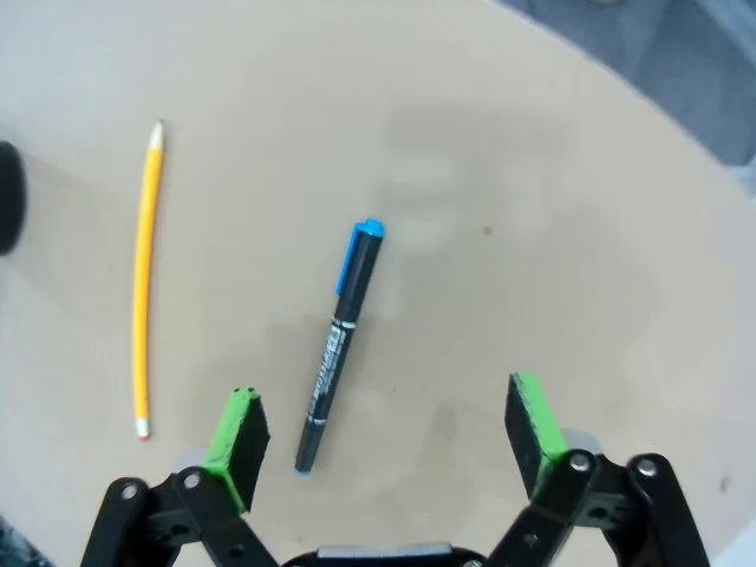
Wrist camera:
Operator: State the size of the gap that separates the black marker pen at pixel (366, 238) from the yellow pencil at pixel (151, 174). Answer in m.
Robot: 0.093 m
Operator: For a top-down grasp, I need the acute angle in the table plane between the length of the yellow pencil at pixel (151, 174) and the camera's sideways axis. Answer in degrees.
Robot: 79 degrees
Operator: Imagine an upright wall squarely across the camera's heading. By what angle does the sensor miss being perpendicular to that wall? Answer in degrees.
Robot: 13 degrees
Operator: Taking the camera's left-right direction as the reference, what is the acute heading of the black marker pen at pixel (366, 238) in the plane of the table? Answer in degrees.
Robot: 73 degrees
